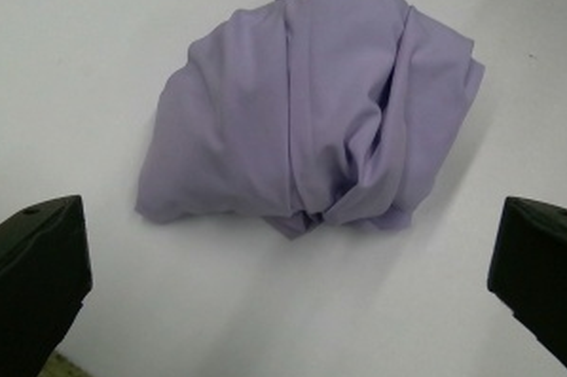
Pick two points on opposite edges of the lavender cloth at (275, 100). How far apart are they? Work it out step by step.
Real size ≈ 14.1 cm
Opposite edges: (166, 89), (462, 120)
Apparent size = √((462 − 166)² + (120 − 89)²) = 298 px
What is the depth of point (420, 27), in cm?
17.6
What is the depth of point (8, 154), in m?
0.24
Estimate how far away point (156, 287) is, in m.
0.21
